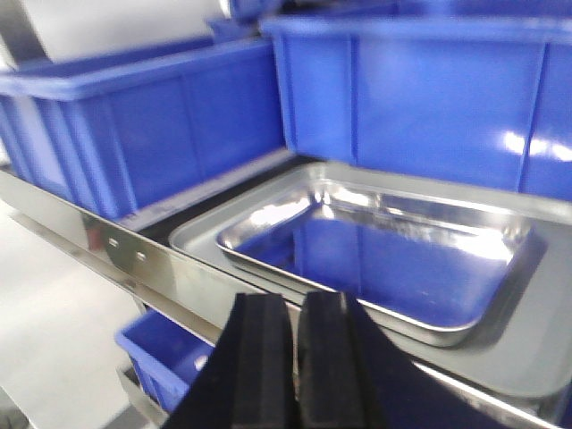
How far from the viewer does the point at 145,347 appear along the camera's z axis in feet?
3.102

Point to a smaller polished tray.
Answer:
[375, 259]

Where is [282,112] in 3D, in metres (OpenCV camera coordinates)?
(-0.005, -0.126, 0.632)

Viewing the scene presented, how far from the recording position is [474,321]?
0.294 m

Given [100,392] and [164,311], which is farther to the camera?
[100,392]

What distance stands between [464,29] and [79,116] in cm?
39.7

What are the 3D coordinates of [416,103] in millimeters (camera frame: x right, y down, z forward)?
(140, -104, 477)

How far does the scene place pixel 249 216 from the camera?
1.641 feet

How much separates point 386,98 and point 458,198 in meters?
0.135

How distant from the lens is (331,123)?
570mm

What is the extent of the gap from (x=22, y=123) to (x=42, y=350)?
0.639 metres

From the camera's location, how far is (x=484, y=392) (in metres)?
0.257

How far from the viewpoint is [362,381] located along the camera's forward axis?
0.077m

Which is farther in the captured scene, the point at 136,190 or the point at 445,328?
the point at 136,190

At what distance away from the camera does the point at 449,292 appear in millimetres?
361

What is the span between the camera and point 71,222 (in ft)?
1.953

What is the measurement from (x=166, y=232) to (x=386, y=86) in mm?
292
